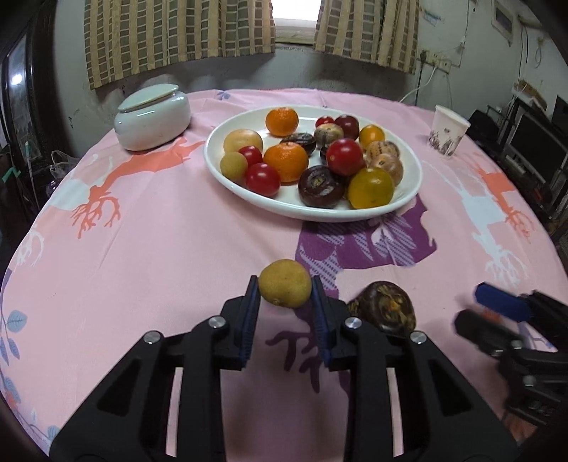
Please provide the camera-relative position of the paper cup as an (x, y, z) triple in cm, using the convention x right, y forward, z up.
=> (27.5, 25.5, 16.2)
